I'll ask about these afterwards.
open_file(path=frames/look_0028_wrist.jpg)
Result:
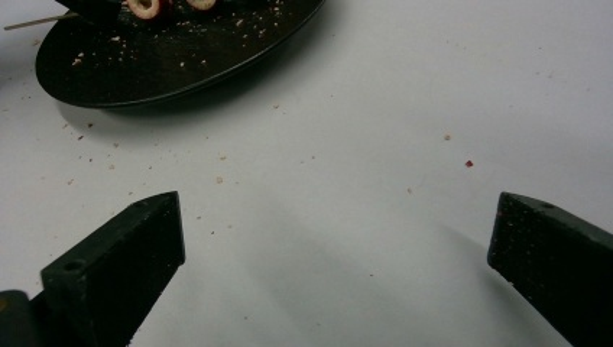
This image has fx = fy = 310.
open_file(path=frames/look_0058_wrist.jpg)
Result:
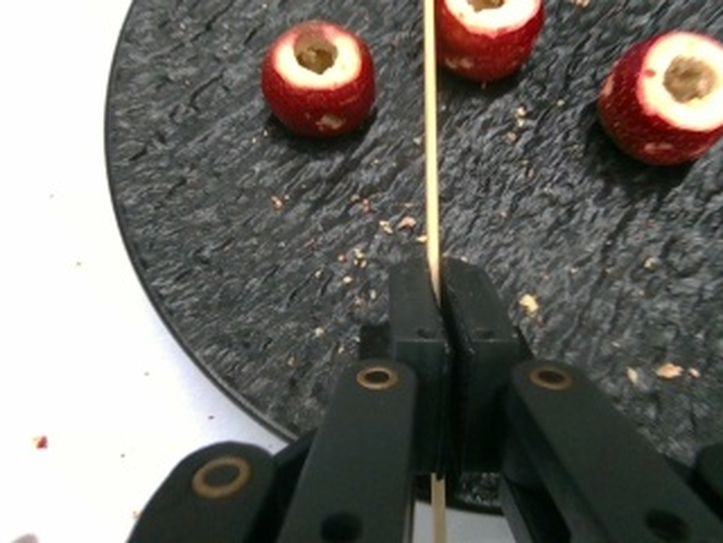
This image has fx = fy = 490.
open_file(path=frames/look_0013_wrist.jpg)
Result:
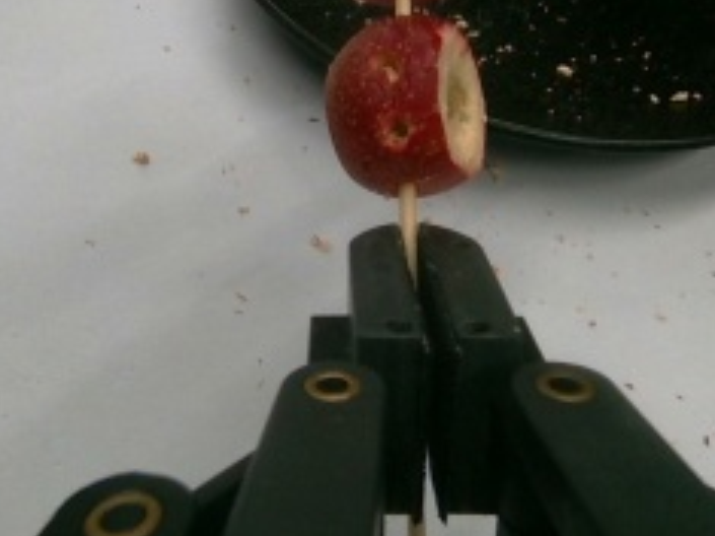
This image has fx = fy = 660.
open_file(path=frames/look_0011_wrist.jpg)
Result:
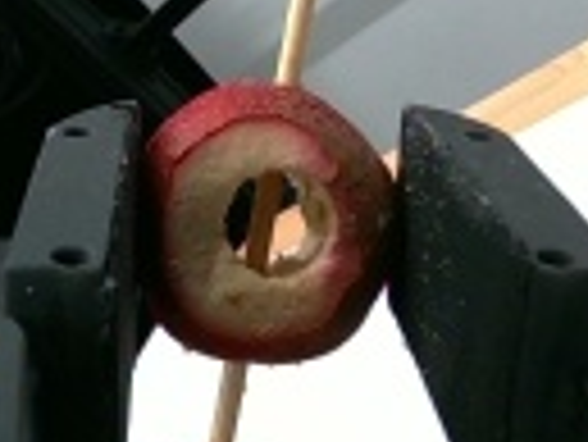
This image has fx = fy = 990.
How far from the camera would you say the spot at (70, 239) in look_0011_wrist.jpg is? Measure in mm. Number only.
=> 81
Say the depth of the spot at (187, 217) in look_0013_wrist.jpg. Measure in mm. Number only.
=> 164
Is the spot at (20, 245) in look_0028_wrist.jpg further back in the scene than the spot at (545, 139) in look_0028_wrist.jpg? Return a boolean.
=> True
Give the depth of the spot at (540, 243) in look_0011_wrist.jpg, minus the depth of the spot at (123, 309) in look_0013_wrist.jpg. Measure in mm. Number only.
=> -67
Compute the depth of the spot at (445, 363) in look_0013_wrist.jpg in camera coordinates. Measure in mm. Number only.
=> 78
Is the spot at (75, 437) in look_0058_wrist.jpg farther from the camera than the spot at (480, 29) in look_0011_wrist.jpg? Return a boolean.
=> False
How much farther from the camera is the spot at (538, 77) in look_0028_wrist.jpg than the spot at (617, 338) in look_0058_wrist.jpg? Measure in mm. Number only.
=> 31
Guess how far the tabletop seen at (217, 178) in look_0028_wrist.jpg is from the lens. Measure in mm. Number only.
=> 147
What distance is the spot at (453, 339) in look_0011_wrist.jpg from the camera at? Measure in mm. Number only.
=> 95
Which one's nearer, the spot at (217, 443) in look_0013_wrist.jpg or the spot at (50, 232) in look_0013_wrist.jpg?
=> spot at (217, 443) in look_0013_wrist.jpg
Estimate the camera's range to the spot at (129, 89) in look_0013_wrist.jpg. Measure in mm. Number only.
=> 188
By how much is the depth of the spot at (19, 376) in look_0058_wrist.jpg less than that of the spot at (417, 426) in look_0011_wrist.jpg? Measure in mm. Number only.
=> 218
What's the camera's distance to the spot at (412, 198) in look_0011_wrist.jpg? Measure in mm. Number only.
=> 110
